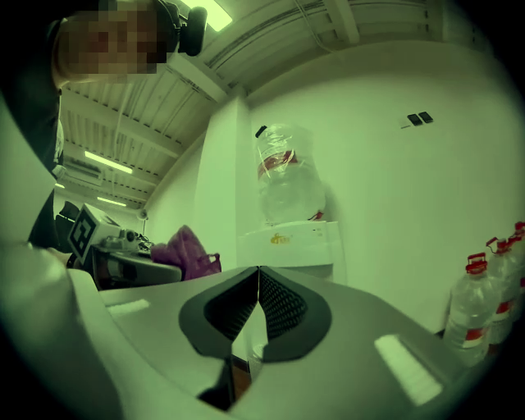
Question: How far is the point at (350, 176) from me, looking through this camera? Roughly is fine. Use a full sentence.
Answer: As far as I can tell, the point at (350, 176) is 596 millimetres from the camera.

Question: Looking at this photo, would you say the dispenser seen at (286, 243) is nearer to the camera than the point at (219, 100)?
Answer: Yes

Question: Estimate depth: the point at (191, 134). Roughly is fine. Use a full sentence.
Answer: The camera sees the point at (191, 134) at a depth of 2226 millimetres.

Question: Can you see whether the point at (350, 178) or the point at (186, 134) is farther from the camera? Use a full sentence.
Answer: From the camera's viewpoint, the farther of the point at (350, 178) and the point at (186, 134) is the point at (186, 134).

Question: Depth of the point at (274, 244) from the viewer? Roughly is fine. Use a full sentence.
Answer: As far as I can tell, the point at (274, 244) is 316 millimetres from the camera.

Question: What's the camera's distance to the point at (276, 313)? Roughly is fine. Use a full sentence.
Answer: In this image, the depth of the point at (276, 313) is roughly 72 millimetres.

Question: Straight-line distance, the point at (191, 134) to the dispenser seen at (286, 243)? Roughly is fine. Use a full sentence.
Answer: A string stretched from the point at (191, 134) to the dispenser seen at (286, 243) would measure 2952 millimetres.

